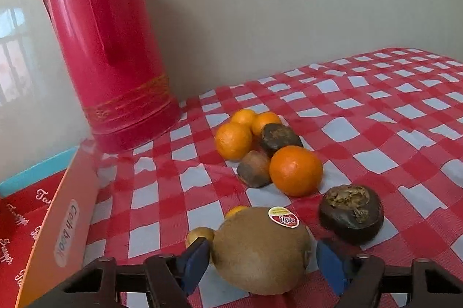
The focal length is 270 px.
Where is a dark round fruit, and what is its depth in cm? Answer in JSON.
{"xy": [349, 211], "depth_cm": 16.2}
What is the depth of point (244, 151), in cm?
25.9
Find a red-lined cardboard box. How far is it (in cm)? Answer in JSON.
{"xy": [30, 225], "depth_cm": 24.1}
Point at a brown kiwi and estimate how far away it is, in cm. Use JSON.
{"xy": [262, 257], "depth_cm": 13.4}
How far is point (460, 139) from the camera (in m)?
0.233
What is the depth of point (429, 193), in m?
0.187
